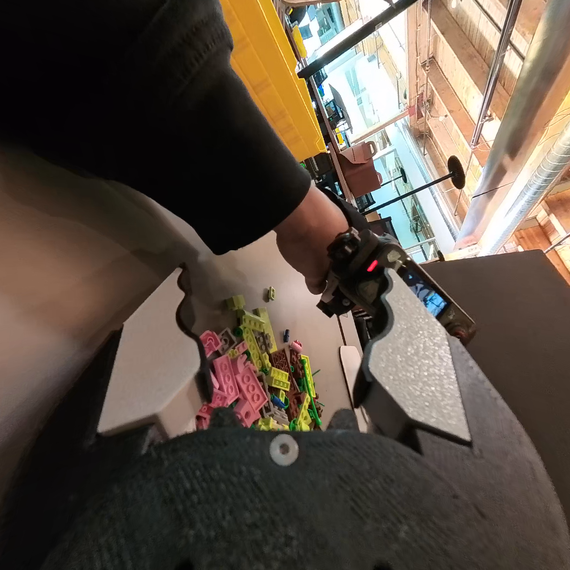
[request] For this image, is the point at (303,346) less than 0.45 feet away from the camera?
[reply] No.
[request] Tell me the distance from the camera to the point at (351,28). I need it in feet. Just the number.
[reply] 13.4
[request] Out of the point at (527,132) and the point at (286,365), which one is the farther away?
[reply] point at (527,132)
